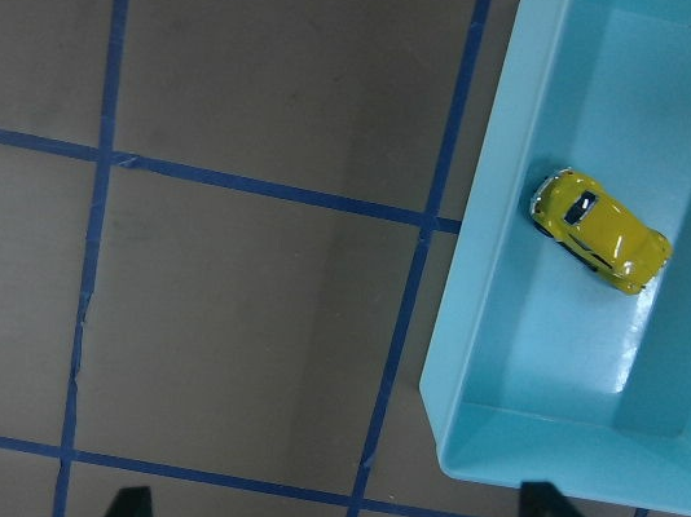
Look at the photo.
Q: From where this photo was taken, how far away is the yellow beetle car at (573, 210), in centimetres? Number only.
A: 40.6
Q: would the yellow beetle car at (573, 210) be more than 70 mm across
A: No
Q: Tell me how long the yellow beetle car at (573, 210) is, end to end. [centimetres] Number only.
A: 10.0
